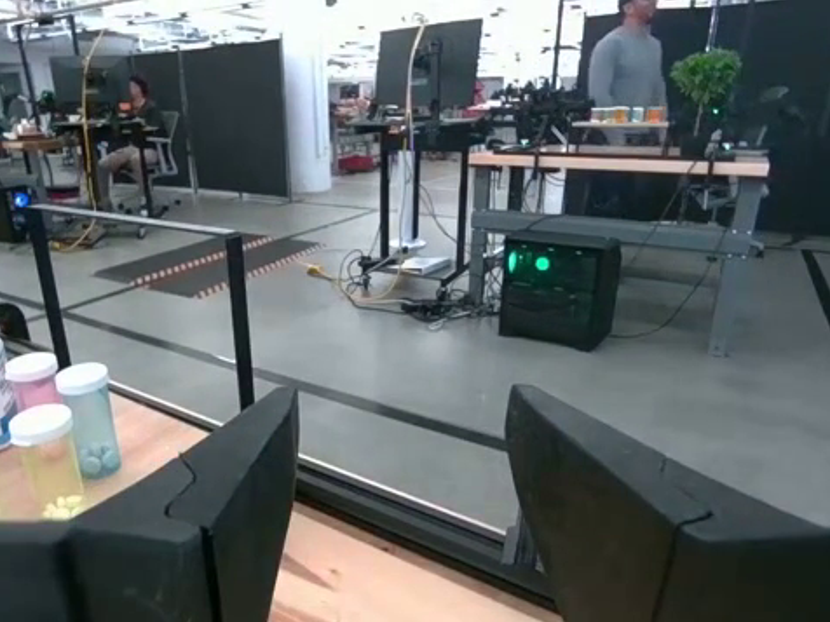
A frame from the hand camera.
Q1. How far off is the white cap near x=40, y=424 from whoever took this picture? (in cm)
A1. 26.5 cm

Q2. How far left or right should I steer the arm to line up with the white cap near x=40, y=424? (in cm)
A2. left by 15.7 cm

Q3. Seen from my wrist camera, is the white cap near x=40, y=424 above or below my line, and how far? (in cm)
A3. down by 8.6 cm

